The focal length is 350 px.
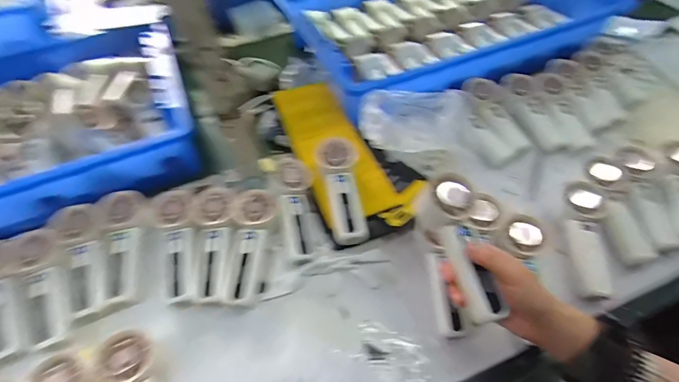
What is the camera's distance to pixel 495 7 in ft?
2.97

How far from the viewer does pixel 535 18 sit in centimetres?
89.5

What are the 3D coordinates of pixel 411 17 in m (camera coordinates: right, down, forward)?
(0.181, -0.438, 0.882)

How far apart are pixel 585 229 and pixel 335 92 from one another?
464mm

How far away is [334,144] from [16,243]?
1.483 feet

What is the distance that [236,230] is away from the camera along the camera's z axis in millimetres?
485

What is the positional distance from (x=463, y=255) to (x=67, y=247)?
512 millimetres

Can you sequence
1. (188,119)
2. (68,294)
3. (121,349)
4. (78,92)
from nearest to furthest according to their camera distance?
(121,349) → (68,294) → (188,119) → (78,92)

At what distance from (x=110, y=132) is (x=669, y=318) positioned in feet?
3.23

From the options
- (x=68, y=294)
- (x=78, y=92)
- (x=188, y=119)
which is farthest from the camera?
(x=78, y=92)

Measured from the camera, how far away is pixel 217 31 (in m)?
0.94

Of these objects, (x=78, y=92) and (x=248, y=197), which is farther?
(x=78, y=92)

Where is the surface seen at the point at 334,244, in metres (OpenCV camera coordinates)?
(-0.007, 0.075, 0.487)

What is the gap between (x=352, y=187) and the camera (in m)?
0.49

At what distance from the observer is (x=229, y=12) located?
3.040 feet

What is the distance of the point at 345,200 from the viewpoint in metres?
0.48

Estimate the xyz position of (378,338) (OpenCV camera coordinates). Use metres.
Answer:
(0.048, 0.181, 0.433)

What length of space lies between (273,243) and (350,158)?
0.17m

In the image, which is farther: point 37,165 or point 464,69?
point 464,69

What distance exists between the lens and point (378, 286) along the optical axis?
472 millimetres

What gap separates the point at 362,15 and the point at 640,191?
0.69 metres

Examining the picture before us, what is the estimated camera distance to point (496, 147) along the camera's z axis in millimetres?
596

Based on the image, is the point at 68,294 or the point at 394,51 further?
the point at 394,51
